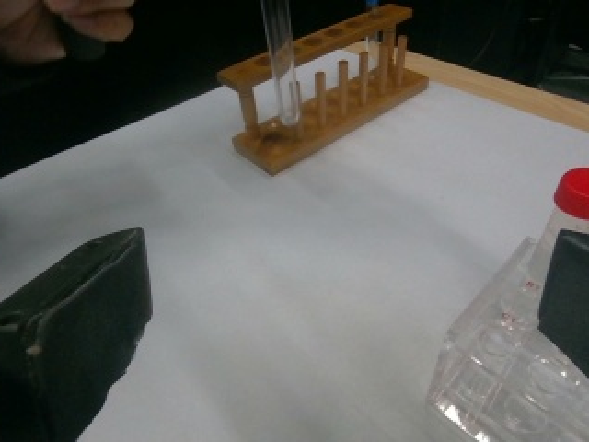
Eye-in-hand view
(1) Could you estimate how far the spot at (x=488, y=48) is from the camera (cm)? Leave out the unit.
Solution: 142.6
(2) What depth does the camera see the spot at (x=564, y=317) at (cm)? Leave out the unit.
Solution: 8.1
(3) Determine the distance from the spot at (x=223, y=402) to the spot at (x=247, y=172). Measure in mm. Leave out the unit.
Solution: 222
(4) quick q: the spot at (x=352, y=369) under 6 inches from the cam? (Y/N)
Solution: N
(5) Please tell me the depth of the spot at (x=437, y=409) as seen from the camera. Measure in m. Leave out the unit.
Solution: 0.217
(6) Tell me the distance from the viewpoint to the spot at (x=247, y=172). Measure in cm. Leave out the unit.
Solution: 39.4
